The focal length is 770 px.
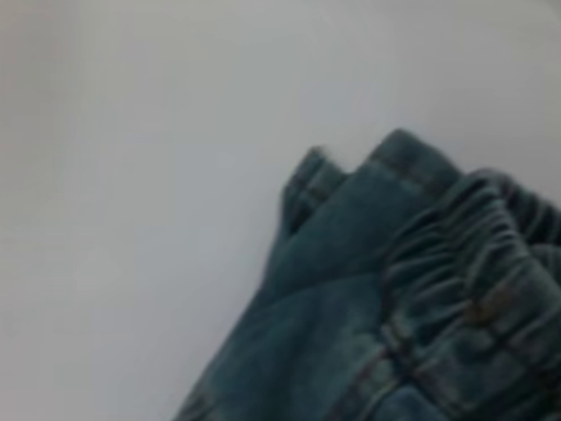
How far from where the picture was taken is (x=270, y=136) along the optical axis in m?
0.302

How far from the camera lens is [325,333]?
0.774 ft

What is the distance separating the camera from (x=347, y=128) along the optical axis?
304mm

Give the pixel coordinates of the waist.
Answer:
[505, 322]

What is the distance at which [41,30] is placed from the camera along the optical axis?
0.329m

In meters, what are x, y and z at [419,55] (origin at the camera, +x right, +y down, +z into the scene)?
(0.058, -0.065, 0.322)

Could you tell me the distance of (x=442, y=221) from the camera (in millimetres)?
250

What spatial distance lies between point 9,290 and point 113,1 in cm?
13.6

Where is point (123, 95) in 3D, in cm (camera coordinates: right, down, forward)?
(-6.2, -4.6, 31.2)

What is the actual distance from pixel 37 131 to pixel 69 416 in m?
0.113

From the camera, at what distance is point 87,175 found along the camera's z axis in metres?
0.294

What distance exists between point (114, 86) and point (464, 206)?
14.9cm

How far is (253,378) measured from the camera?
0.231m

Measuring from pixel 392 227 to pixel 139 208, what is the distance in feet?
0.312

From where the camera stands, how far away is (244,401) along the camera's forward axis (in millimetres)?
229
